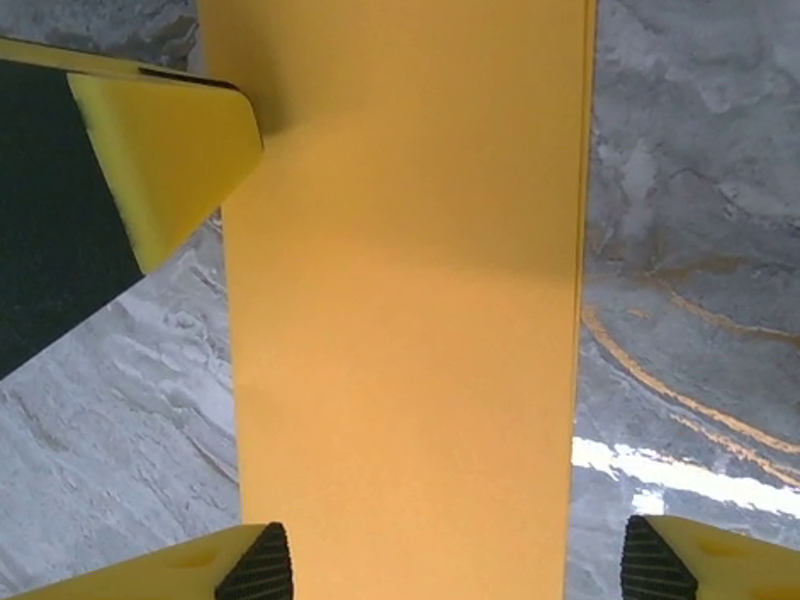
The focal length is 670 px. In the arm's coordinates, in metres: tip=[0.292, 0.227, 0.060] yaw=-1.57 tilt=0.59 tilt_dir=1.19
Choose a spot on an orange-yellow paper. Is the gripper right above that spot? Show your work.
Orange-yellow paper: at (403, 34)
Spot straight below the gripper: (578, 428)
Gap right in the image ≈ -0.037 m
Gap up in the image ≈ 0.076 m
Image right, in the arm's axes = (cos(yaw), sin(yaw)) = (cos(-1.57), sin(-1.57)) = (0.001, -1.000)
Image up, in the arm's axes = (-sin(yaw), cos(yaw)) = (1.000, 0.001)
Move = gap right · image right + gap up · image up = -0.037 · (0.001, -1.000) + 0.076 · (1.000, 0.001) = (0.076, 0.037) m
Target = tip + move = (0.292, 0.227) + (0.076, 0.037) = (0.368, 0.264) m
Length of the move = √(0.076² + 0.037²) = 0.085 m
Lined up (within 0.02 m)? 0.085 ≥ 0.02, so no
